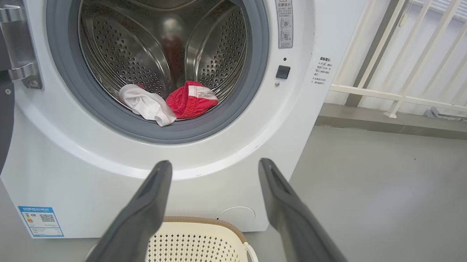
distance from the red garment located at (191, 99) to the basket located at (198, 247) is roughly 34.9 cm
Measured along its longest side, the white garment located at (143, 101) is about 11.5 cm.
